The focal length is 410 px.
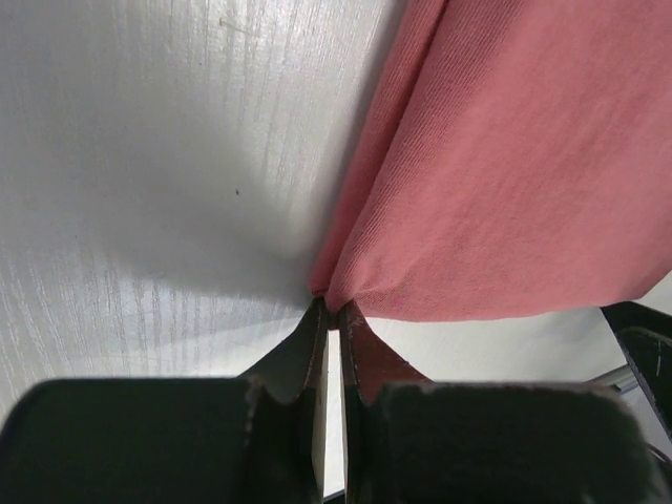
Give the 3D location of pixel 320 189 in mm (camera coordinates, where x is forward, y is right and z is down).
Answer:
(118, -4, -20)

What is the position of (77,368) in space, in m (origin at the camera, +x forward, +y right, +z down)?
(0.118, -0.074, 0.031)

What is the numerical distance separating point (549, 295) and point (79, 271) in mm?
208

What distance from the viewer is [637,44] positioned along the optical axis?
124mm

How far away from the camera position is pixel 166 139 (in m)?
0.09

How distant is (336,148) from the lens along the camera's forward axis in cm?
11.2

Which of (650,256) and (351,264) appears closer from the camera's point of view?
(351,264)

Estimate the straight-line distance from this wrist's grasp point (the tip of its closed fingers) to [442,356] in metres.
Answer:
0.10

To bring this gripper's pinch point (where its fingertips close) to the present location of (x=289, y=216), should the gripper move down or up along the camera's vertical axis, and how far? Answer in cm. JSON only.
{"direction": "up", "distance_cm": 2.9}

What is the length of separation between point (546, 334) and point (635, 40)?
0.21m

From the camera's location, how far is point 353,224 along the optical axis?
12.5 centimetres

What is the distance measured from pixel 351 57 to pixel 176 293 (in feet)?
0.26

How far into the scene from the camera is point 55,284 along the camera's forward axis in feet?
0.33

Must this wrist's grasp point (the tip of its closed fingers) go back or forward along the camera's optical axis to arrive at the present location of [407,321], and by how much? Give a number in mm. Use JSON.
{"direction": "forward", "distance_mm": 30}

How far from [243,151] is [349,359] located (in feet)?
0.18

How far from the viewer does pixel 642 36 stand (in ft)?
0.40

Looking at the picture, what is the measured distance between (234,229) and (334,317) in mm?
38

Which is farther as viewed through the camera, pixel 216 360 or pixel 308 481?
pixel 216 360

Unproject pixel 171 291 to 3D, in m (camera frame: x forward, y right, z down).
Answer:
(0.117, -0.046, 0.009)

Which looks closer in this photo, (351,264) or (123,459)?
(123,459)

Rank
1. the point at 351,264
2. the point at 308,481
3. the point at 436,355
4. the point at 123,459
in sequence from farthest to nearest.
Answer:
the point at 436,355 > the point at 351,264 > the point at 308,481 > the point at 123,459

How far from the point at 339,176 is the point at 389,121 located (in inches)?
0.80

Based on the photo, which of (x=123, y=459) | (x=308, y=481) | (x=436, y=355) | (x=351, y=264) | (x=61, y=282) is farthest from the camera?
(x=436, y=355)

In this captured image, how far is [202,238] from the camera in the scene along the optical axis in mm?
111

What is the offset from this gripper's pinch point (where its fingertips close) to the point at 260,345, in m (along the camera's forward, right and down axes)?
(0.000, -0.025, 0.014)

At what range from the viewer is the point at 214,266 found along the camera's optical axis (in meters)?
0.12

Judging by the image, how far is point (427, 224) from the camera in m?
0.14
